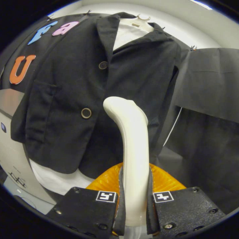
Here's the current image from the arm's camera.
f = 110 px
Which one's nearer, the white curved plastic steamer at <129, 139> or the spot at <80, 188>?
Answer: the spot at <80, 188>
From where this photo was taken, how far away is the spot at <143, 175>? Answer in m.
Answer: 0.098m
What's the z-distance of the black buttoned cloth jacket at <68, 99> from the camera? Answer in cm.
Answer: 20.7cm
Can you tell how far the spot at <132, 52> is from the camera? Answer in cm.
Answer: 21.3cm
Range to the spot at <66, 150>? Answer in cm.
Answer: 21.9cm
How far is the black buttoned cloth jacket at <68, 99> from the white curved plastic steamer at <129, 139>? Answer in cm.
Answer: 16.5cm
